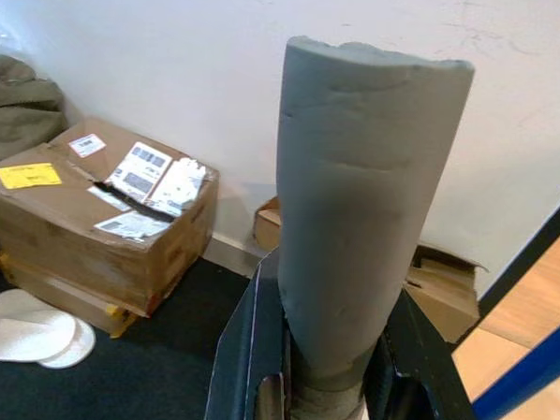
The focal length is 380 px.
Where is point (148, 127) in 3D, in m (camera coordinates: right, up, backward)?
(-0.304, 0.190, -0.879)

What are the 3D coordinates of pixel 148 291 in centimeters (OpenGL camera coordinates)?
(-25.9, -16.0, -74.9)

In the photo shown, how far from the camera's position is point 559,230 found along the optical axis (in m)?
0.684

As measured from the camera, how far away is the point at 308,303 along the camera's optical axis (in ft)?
0.208

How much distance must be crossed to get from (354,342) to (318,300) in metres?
0.012

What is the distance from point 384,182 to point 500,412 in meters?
0.326

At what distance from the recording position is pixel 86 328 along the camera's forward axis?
33.03 inches

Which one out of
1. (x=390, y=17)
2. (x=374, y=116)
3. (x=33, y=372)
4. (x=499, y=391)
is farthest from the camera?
(x=33, y=372)

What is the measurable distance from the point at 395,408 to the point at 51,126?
103.1 centimetres

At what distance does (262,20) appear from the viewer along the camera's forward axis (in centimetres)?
65.7

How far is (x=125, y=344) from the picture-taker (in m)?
0.837

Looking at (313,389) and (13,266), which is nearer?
(313,389)

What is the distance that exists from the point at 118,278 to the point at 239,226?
30.7cm

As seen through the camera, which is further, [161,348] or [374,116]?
[161,348]

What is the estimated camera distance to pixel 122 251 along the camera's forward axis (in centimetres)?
68.7

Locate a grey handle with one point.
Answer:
[361, 215]

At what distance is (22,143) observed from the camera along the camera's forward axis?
0.832 metres

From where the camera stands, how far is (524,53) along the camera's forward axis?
0.555 m
